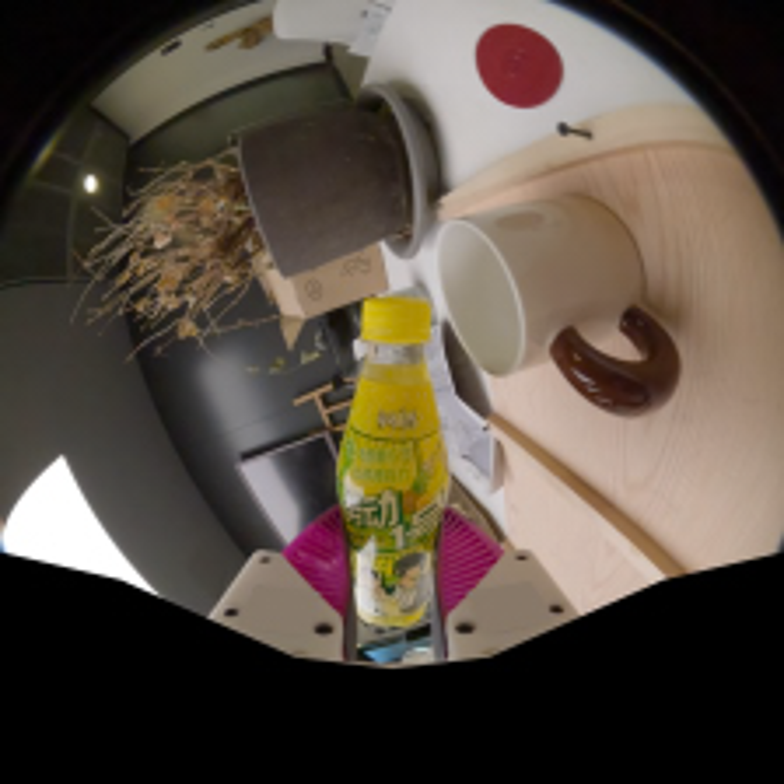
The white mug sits 104 millimeters from the camera.
